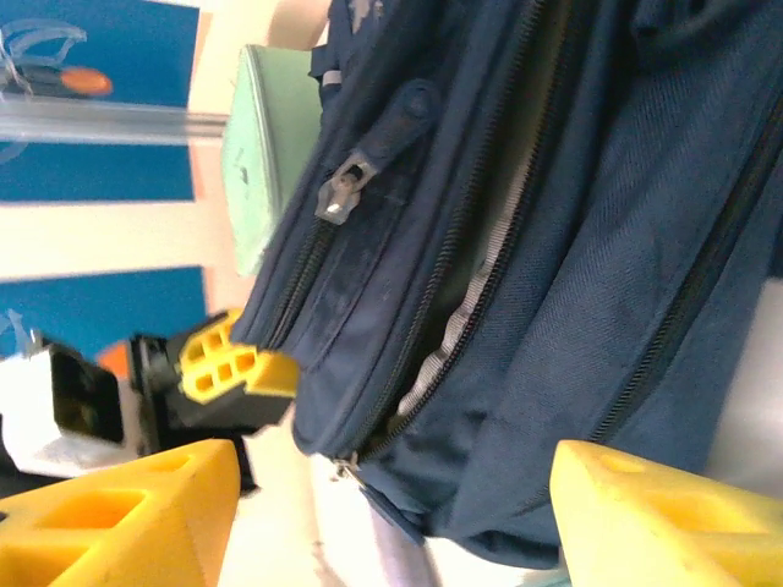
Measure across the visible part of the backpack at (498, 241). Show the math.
Real span ≈ 13.0 cm
Edge pixels: (300, 182), (751, 316)
Apparent span = √((751 - 300)² + (316 - 182)²) = 470 px
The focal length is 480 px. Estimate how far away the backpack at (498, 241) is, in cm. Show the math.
Distance from the camera = focal length · real span / apparent span = 480 · 13.0 / 470 = 13.3 cm
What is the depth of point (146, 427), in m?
0.244
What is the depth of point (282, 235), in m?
0.128
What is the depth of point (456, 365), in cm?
14.4
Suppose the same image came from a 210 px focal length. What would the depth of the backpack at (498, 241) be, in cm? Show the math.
Distance from the camera = focal length · real span / apparent span = 210 · 13.0 / 470 = 5.8 cm
